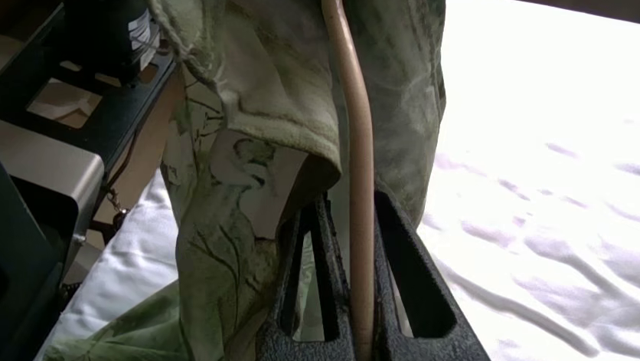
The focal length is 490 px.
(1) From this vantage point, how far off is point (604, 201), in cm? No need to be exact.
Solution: Roughly 47 centimeters from the viewpoint.
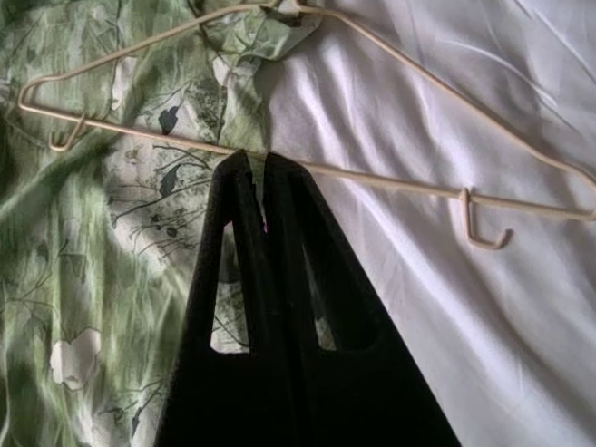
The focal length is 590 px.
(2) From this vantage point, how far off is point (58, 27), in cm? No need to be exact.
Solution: Roughly 44 centimeters from the viewpoint.
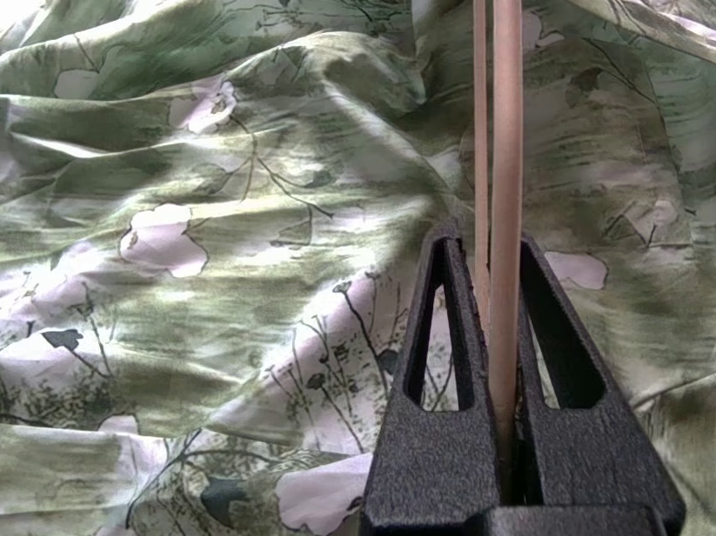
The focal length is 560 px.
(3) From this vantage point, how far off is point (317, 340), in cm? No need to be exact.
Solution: Roughly 26 centimeters from the viewpoint.
